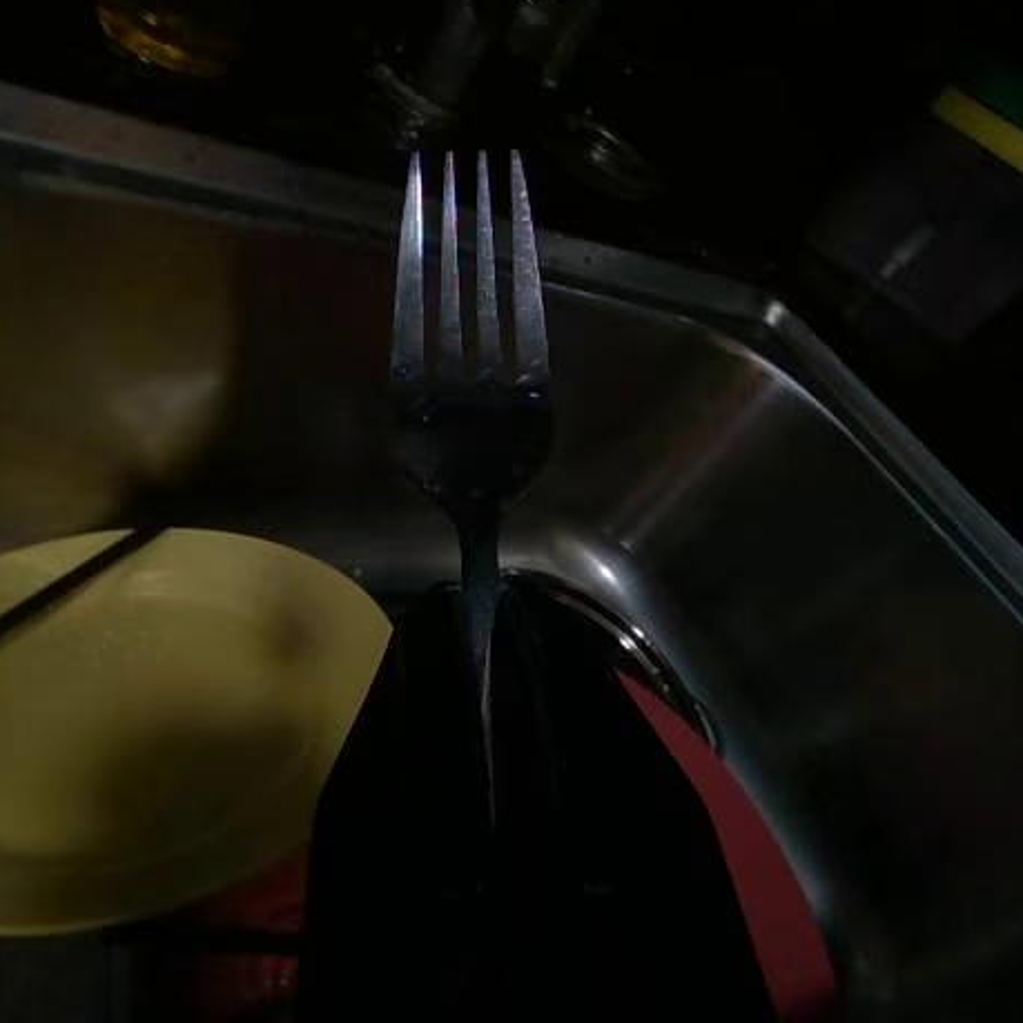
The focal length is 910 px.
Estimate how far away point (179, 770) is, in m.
0.311
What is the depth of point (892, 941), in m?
0.423
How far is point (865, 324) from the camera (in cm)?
55.1
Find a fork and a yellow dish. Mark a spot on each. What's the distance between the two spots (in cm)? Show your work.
Fork: pixel (466, 375), depth ≈ 12.1 cm
Yellow dish: pixel (130, 756), depth ≈ 30.8 cm
Gap in the image plane ≈ 15.0 cm
Depth gap = 30.8 - 12.1 = 18.7 cm
Straight-line distance = sqrt(gap in the image plane^2 + depth gap^2) = sqrt(15.0^2 + 18.7^2) = 24.0 cm
